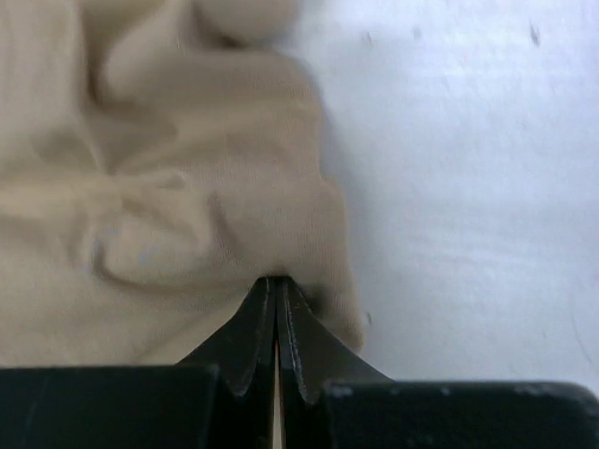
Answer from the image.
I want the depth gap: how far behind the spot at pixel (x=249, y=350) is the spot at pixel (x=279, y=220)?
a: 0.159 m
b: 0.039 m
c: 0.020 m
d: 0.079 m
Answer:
b
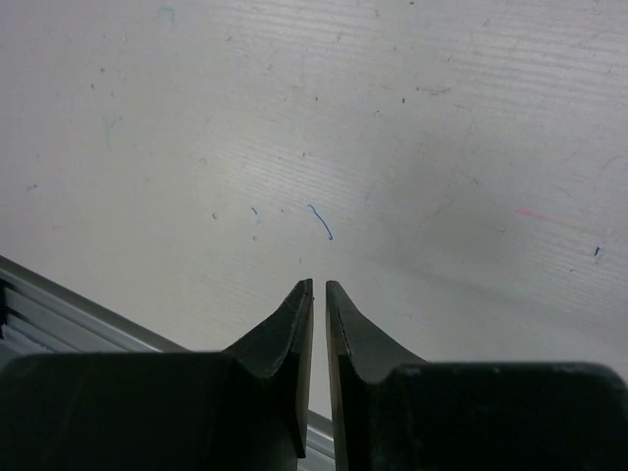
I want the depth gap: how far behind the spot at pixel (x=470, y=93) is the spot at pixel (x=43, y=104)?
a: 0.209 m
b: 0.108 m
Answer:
b
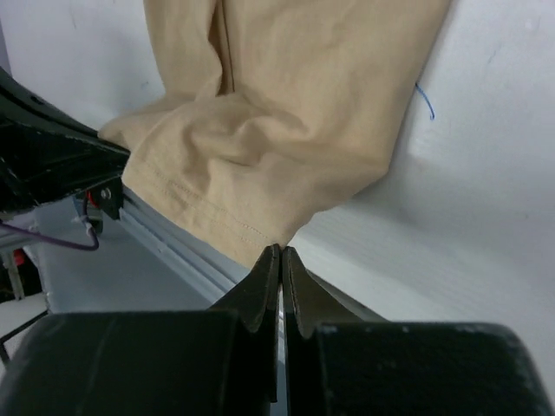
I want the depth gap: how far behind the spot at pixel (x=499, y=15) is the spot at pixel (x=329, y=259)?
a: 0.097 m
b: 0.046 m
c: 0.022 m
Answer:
a
